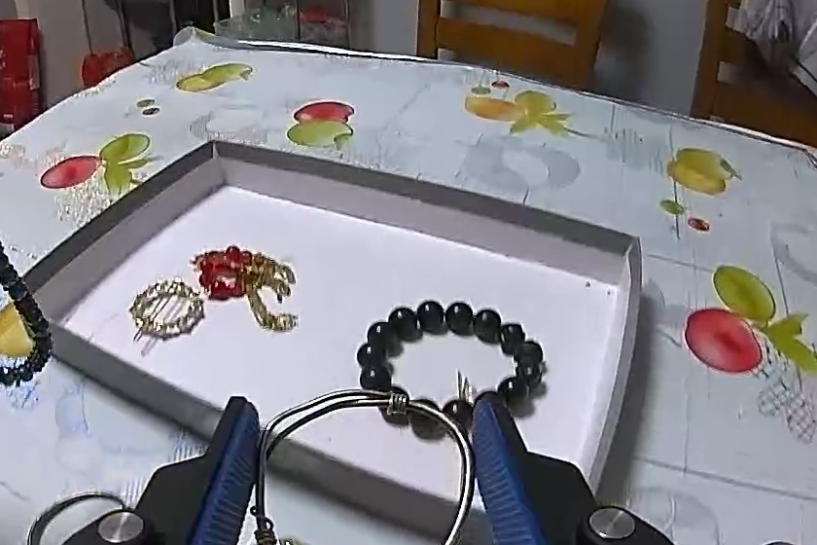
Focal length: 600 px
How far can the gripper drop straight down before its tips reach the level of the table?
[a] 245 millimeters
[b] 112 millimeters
b

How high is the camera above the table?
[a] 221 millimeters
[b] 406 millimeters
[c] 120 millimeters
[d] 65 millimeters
a

